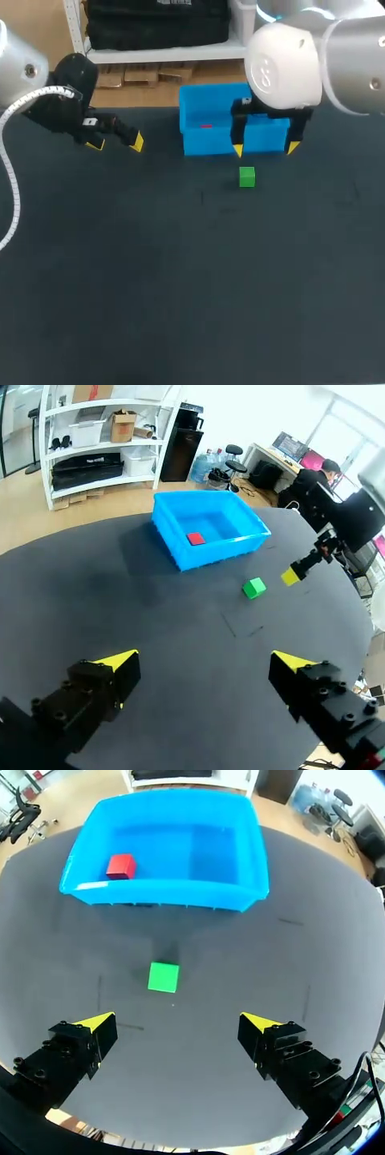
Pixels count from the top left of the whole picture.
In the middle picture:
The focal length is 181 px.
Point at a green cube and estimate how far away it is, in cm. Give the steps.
Pixel: (253, 587)
Edge pixels: (244, 594), (263, 582)
Size in the image = sqrt((263 - 244)**2 + (594 - 582)**2) = 22 px
True size ~ 4.5 cm
Distance from the camera = focal length * true size / size in the image = 181 * 4.5 / 22 = 37.0 cm
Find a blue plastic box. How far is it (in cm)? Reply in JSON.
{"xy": [179, 558], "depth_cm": 32.2}
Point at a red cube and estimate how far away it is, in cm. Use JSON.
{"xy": [195, 538], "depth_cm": 34.7}
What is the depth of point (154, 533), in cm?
36.6
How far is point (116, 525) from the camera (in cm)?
34.6
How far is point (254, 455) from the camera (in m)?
2.128
